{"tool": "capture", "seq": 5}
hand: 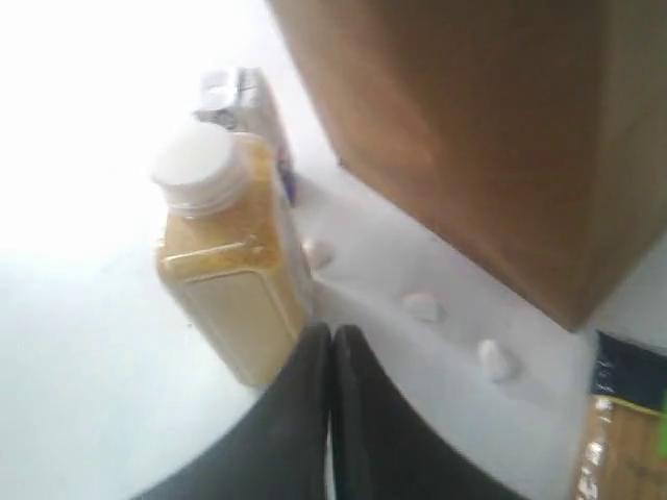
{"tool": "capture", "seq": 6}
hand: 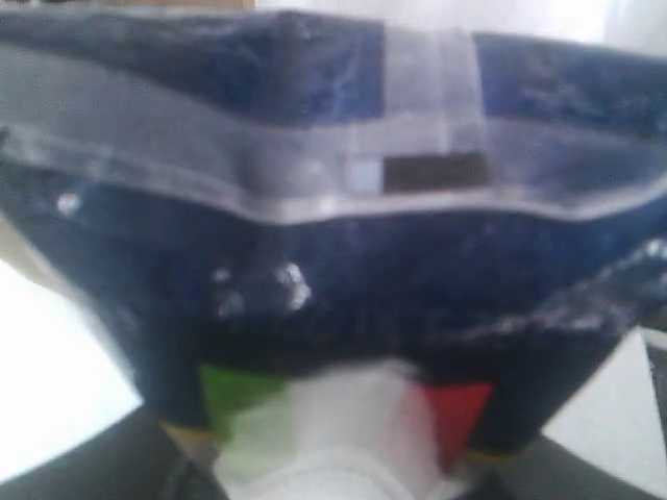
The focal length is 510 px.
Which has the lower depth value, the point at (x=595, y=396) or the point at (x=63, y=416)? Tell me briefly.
The point at (x=63, y=416), by the look of it.

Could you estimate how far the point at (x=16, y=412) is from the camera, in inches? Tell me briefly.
14.3 inches.

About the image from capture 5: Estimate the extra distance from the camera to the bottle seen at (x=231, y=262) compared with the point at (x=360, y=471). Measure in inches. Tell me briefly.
Something like 5.9 inches.

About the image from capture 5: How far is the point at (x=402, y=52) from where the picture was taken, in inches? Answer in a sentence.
The point at (x=402, y=52) sits about 8.4 inches away.

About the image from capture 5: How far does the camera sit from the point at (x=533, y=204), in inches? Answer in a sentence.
I'd say 9.3 inches.

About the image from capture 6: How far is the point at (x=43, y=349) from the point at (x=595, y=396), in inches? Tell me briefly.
approx 17.4 inches

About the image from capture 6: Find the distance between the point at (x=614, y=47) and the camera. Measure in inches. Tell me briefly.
About 24.5 inches from the camera.

